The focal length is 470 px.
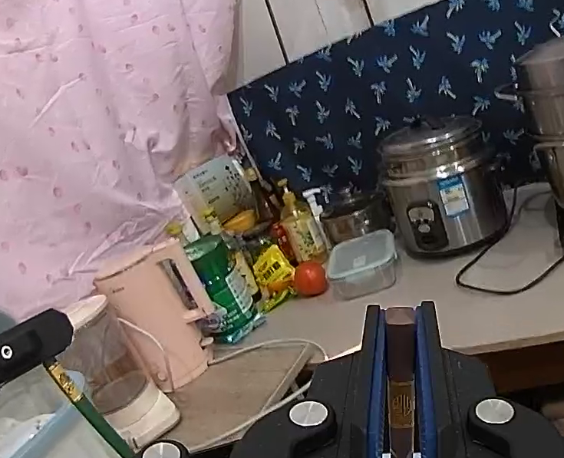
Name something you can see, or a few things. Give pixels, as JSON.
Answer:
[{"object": "brown chopstick", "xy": [401, 456]}]

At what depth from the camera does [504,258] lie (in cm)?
83.7

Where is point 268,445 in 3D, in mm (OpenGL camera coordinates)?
(-4, -36, -74)

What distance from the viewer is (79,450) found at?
500 millimetres

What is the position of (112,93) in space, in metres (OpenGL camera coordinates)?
(-0.420, 0.308, -1.061)

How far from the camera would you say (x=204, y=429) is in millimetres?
683

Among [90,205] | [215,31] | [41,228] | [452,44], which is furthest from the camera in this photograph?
[215,31]

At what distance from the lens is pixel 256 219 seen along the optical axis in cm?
128.1

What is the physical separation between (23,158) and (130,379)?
447 mm

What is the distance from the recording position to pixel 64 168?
0.89m

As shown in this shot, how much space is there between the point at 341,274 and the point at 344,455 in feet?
2.87

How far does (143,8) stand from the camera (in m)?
1.08

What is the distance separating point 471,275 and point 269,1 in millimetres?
985

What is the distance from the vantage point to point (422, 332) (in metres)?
0.11

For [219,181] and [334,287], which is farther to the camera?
[219,181]

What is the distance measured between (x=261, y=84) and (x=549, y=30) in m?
0.79

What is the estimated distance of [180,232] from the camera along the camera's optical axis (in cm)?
116.0

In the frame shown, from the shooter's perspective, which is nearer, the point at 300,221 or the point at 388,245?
the point at 388,245
